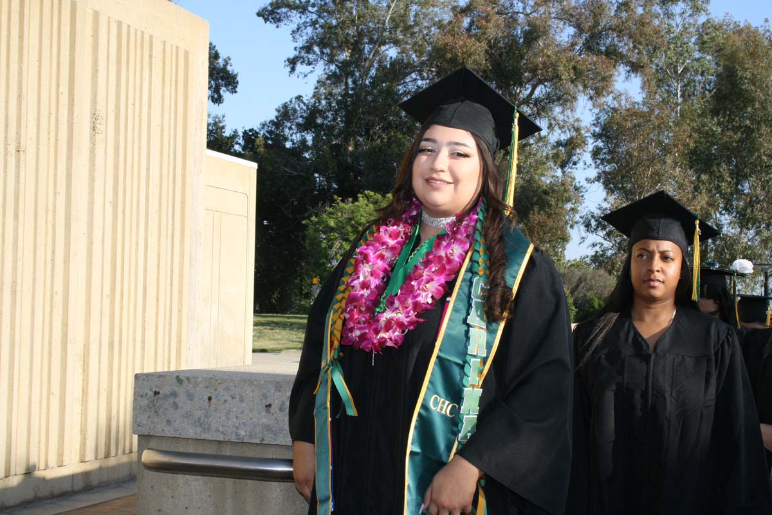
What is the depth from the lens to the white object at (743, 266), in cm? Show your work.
Edges: (730, 266), (753, 270)
Real span across the view ≈ 31.3 cm
Span in the image = √((753 - 730)² + (270 - 266)²) = 23 px
Focal length ≈ 780 px
Distance = focal length × real span / span in the image = 780 × 31.3 / 23 = 1061.5 cm
